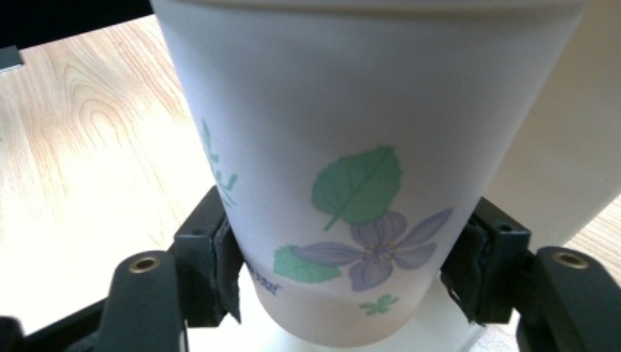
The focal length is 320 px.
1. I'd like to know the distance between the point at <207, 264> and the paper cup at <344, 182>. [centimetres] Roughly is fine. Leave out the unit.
4
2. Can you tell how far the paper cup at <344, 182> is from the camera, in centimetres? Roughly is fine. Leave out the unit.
5
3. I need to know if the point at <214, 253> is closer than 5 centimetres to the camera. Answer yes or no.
no
